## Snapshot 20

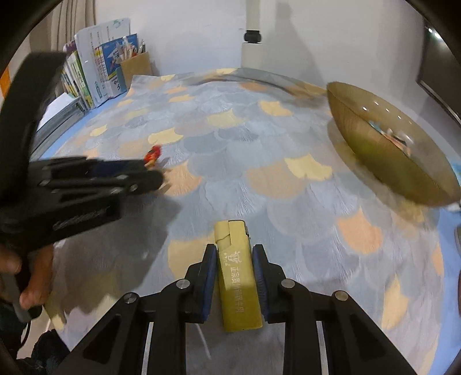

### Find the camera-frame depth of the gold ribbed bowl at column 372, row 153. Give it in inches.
approx. 5.3 inches

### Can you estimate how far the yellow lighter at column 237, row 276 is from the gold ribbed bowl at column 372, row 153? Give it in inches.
approx. 6.8 inches

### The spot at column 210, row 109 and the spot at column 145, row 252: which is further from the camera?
the spot at column 210, row 109

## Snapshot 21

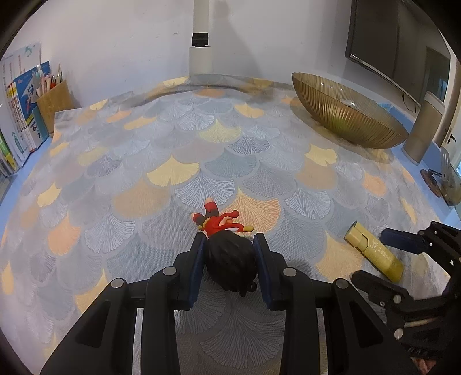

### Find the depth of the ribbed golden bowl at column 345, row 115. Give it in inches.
approx. 7.5 inches

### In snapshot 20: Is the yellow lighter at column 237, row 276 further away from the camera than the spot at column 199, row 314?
yes

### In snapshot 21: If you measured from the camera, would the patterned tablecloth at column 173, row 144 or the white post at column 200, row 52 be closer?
the patterned tablecloth

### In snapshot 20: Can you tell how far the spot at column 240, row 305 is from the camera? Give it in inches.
approx. 3.9 inches

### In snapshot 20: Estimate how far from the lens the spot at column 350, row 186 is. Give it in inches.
approx. 6.5 inches

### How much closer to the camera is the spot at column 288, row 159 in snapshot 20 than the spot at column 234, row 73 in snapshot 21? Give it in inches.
6.9 inches

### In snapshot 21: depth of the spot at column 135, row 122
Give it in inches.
approx. 10.0 inches

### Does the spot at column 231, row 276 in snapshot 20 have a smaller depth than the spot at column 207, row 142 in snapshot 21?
yes

